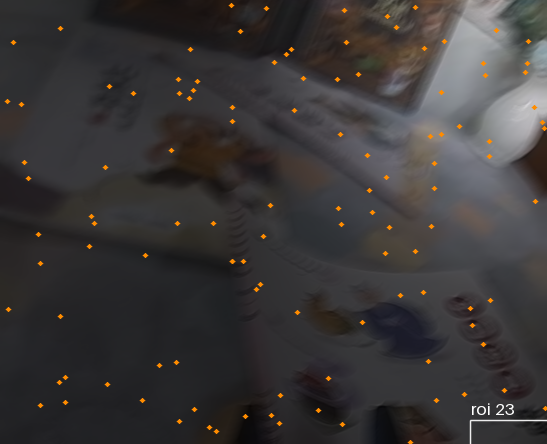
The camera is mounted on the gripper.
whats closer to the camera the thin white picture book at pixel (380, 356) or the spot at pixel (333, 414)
spot at pixel (333, 414)
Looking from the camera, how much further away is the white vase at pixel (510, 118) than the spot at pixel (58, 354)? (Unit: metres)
0.440
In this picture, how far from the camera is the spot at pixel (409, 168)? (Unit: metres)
0.416
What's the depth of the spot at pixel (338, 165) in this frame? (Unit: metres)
0.365
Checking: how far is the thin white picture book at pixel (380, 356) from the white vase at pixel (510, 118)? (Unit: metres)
0.569
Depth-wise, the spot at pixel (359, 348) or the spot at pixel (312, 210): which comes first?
spot at pixel (359, 348)
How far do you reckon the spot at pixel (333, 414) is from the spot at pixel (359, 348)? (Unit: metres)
0.045
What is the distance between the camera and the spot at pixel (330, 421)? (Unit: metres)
0.128
